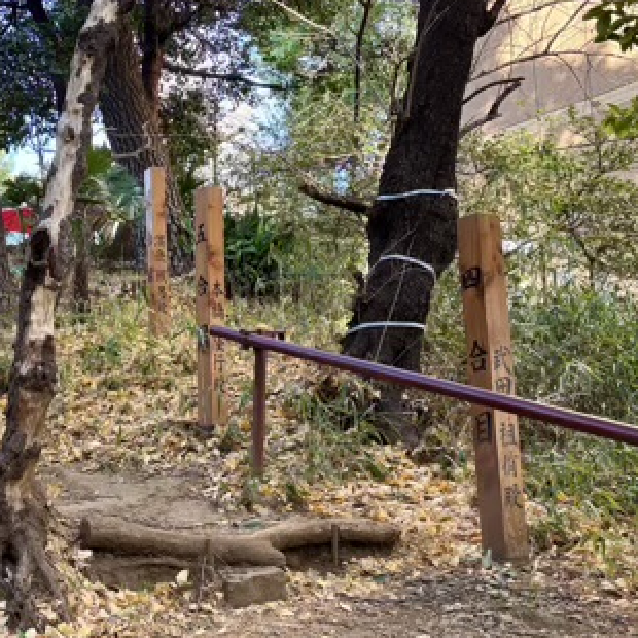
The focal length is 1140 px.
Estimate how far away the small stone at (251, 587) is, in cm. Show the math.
Edges: (221, 590), (288, 582)
Real size ≈ 23.8 cm
Size in the image = √((288 − 221)² + (590 − 582)²) = 67 px
Depth = focal length × real size / size in the image = 1140 × 23.8 / 67 = 405.0 cm
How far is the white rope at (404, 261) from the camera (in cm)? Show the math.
Edges: (379, 257), (437, 275)
Real size ≈ 29.9 cm
Size in the image = √((437 − 379)² + (275 − 257)²) = 61 px
Depth = focal length × real size / size in the image = 1140 × 29.9 / 61 = 558.8 cm
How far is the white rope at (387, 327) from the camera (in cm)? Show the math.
Edges: (348, 328), (426, 326)
Real size ≈ 38.8 cm
Size in the image = √((426 − 348)² + (328 − 326)²) = 78 px
Depth = focal length × real size / size in the image = 1140 × 38.8 / 78 = 567.1 cm
